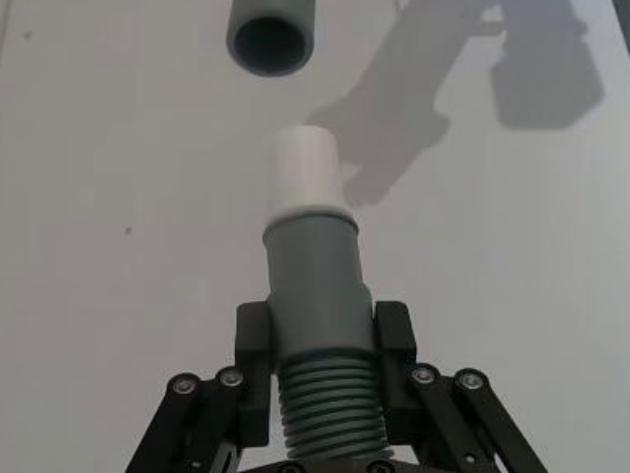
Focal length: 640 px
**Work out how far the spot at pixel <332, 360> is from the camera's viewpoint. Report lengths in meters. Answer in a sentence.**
The camera sees the spot at pixel <332, 360> at a depth of 0.155 m.

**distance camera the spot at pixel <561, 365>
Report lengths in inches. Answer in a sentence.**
The range from the camera to the spot at pixel <561, 365> is 10.8 in.

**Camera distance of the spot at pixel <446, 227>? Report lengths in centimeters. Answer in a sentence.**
The spot at pixel <446, 227> appears at a camera distance of 31.8 cm.

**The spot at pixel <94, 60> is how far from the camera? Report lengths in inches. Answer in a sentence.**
Along the camera's viewing axis, the spot at pixel <94, 60> is 17.8 in out.

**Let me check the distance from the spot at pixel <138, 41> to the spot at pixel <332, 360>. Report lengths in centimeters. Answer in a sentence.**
A straight line from the spot at pixel <138, 41> to the spot at pixel <332, 360> would be 35.7 cm long.

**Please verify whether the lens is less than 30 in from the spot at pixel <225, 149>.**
yes

